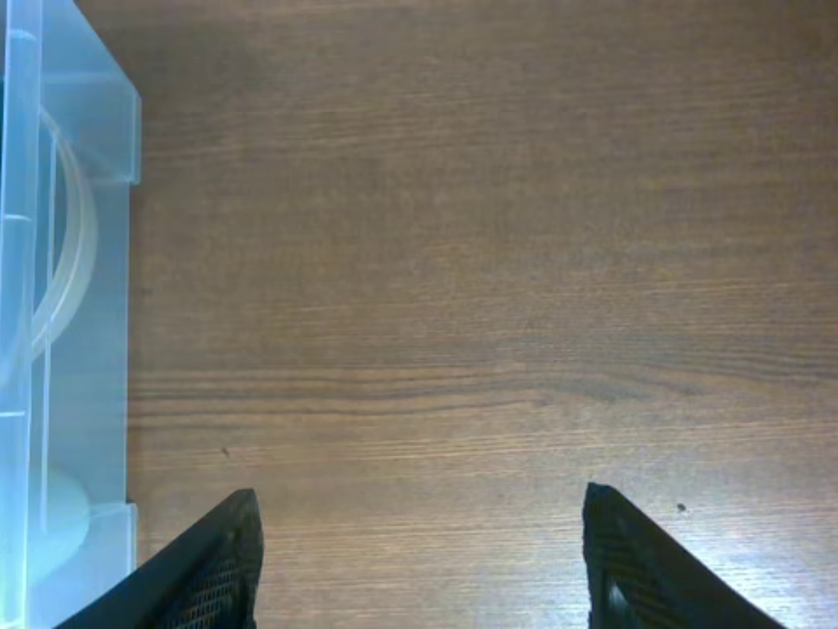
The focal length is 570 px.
Q: What movement along the gripper's own three axes takes its tips to the container at <70, 96>? Tell me briefly.
A: 17.8cm left, 5.2cm up and 23.9cm forward, relative to the hand.
